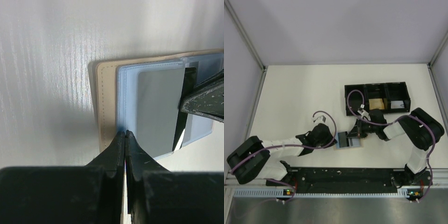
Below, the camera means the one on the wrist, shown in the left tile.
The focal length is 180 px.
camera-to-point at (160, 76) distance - 143 mm
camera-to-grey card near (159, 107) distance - 153 mm
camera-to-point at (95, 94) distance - 131 mm
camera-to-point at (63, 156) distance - 133 mm
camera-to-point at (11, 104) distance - 107 mm
